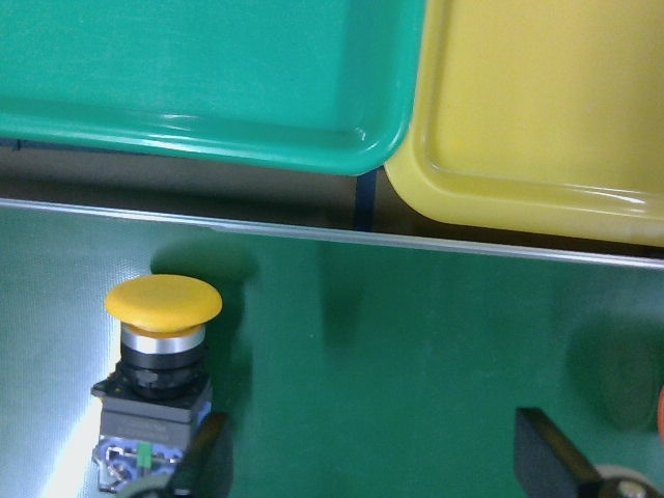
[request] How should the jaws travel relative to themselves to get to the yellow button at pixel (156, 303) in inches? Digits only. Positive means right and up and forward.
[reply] -2.9, 1.5, 0.5
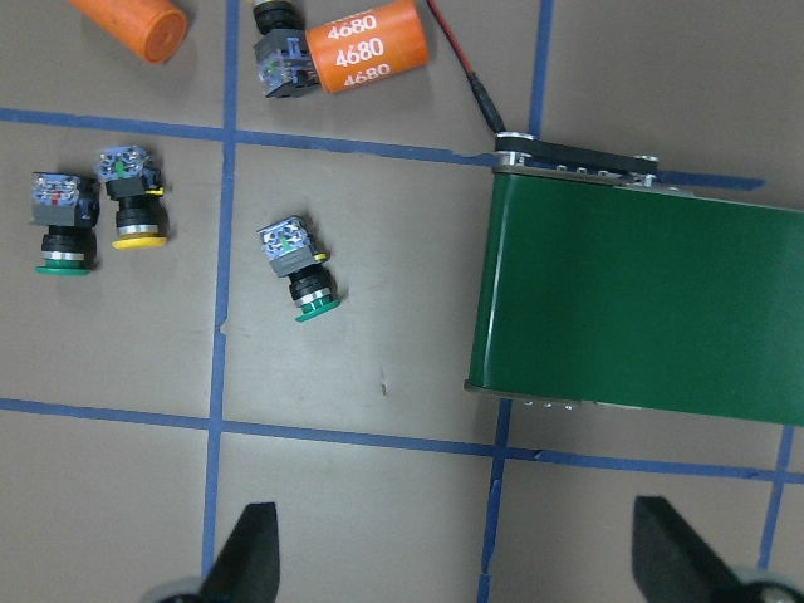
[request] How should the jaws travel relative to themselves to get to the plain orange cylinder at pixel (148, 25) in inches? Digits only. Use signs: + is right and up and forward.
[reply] -7.7, 8.8, 10.7
